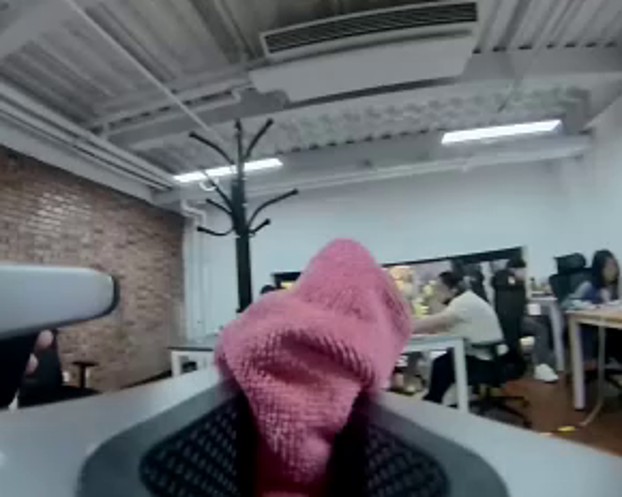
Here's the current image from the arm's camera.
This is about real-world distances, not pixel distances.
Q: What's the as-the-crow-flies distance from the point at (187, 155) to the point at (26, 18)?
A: 2.69 metres
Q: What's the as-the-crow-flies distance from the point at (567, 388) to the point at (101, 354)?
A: 4.25 metres
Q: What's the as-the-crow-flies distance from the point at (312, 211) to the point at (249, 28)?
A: 2.90 metres
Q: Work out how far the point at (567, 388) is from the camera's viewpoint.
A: 2.24 metres
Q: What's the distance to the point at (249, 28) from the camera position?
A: 1.98 metres
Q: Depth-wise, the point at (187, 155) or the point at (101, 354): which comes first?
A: The point at (101, 354)
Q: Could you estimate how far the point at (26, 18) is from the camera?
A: 1.30 metres
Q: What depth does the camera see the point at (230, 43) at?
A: 2.10 metres
